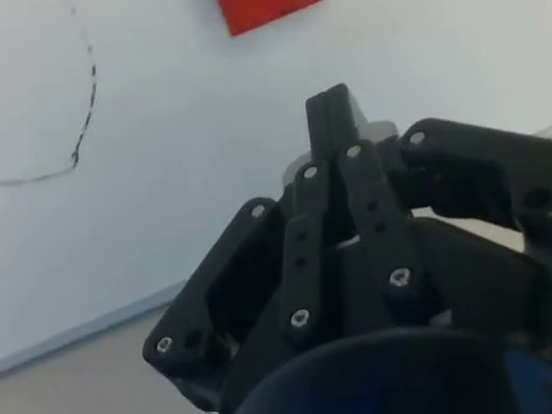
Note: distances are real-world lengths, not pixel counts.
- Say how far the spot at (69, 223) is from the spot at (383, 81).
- 0.180 meters
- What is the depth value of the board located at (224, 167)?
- 0.392 meters
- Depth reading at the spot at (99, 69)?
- 0.359 meters
